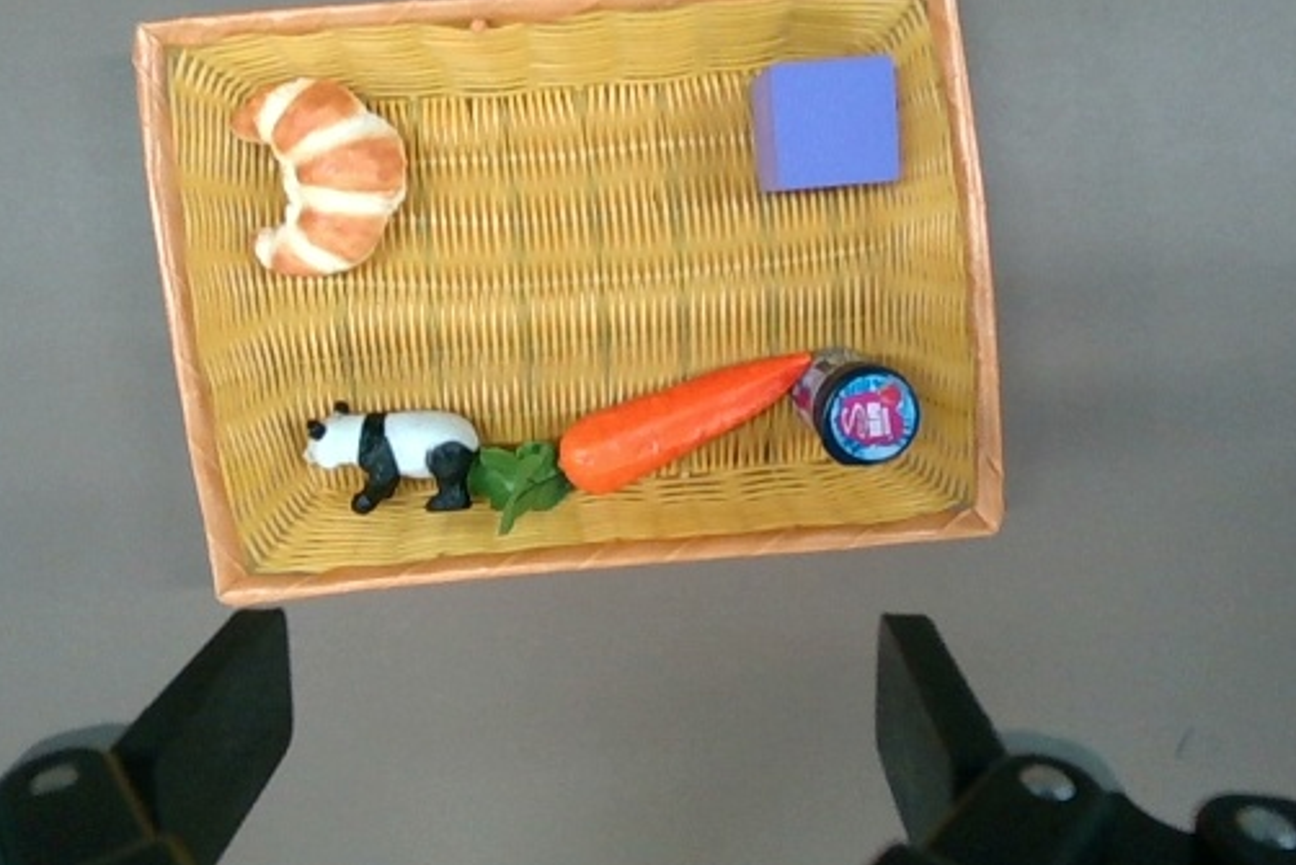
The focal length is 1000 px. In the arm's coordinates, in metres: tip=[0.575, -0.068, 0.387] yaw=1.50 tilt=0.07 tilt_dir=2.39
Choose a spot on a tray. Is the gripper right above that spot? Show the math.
Tray: pixel (589, 251)
Spot straight below the gripper: (595, 389)
Error right in the image ≈ -0.001 m
Error up in the image ≈ 0.075 m
Image right, in the arm's axes = (cos(yaw), sin(yaw)) = (cos(1.50), sin(1.50)) = (0.071, 0.997)
Image up, in the arm's axes = (-sin(yaw), cos(yaw)) = (-0.997, 0.071)
Move = error right × image right + error up × image up = -0.001 × (0.071, 0.997) + 0.075 × (-0.997, 0.071) = (-0.075, 0.004) m
New position = tip + move = (0.575, -0.068) + (-0.075, 0.004) = (0.500, -0.064) m
Length of the move = √((-0.075)² + 0.004²) = 0.075 m
Lined up (within 0.02 m)? 0.075 ≥ 0.02, so no
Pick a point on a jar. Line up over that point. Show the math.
Jar: pixel (853, 398)
Spot straight below the gripper: (595, 389)
Error right in the image ≈ 0.121 m
Error up in the image ≈ 0.003 m
Image right, in the arm's axes = (cos(yaw), sin(yaw)) = (cos(1.50), sin(1.50)) = (0.071, 0.997)
Image up, in the arm's axes = (-sin(yaw), cos(yaw)) = (-0.997, 0.071)
Move = error right × image right + error up × image up = 0.121 × (0.071, 0.997) + 0.003 × (-0.997, 0.071) = (0.006, 0.121) m
New position = tip + move = (0.575, -0.068) + (0.006, 0.121) = (0.581, 0.053) m
Length of the move = √(0.006² + 0.121²) = 0.121 m
Lined up already (within 0.02 m)? 0.121 ≥ 0.02, so no
